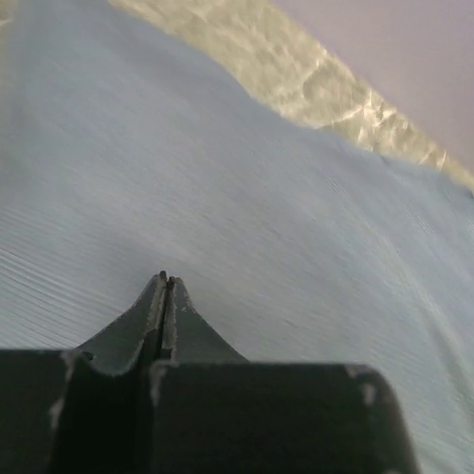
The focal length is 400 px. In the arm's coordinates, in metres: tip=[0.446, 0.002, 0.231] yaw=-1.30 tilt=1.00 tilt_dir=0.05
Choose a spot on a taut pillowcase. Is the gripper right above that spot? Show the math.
Taut pillowcase: pixel (217, 174)
Spot straight below the gripper: (106, 275)
Offset right in the picture ≈ 0.103 m
Offset up in the picture ≈ 0.097 m
Picture right, in the arm's axes = (cos(yaw), sin(yaw)) = (cos(-1.30), sin(-1.30)) = (0.267, -0.964)
Picture up, in the arm's axes = (-sin(yaw), cos(yaw)) = (0.964, 0.267)
Move = offset right × picture right + offset up × picture up = 0.103 × (0.267, -0.964) + 0.097 × (0.964, 0.267) = (0.121, -0.073) m
Goal = tip + move = (0.446, 0.002) + (0.121, -0.073) = (0.567, -0.071) m
Length of the move = √(0.121² + (-0.073)²) = 0.141 m
Lined up (within 0.02 m)? 0.141 ≥ 0.02, so no
